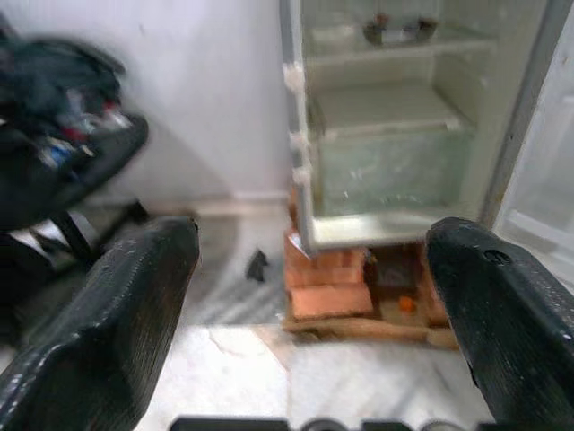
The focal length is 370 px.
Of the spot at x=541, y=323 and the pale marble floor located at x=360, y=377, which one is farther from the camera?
the pale marble floor located at x=360, y=377

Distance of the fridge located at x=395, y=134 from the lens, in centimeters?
roughly 79.9 cm

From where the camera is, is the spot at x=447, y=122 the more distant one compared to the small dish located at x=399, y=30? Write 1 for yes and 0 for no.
1

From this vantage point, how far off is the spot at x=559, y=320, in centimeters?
roughly 5.9 cm

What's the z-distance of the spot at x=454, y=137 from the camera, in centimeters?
roughly 80.8 cm

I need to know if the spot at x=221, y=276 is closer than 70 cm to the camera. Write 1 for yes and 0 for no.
0

